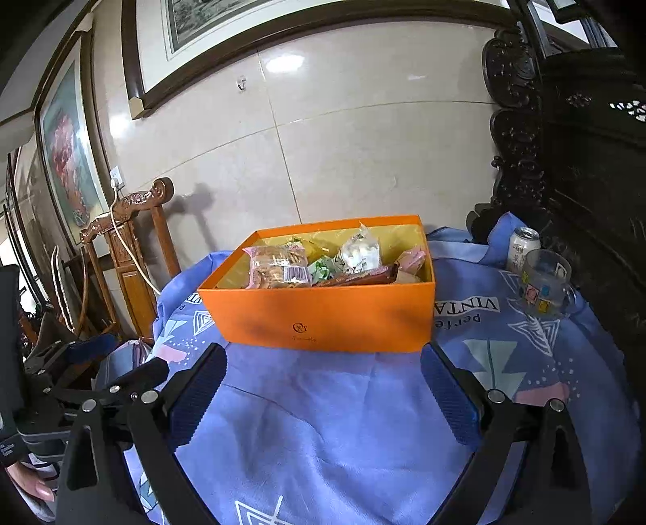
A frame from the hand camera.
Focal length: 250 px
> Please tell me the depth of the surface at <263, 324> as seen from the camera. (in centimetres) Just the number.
34.2
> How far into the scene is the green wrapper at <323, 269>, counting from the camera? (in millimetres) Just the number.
380
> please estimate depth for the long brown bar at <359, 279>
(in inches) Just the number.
11.1
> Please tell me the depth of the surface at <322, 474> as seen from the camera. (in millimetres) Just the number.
195
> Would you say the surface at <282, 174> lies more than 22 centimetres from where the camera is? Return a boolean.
True
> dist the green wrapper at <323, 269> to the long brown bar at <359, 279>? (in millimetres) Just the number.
108
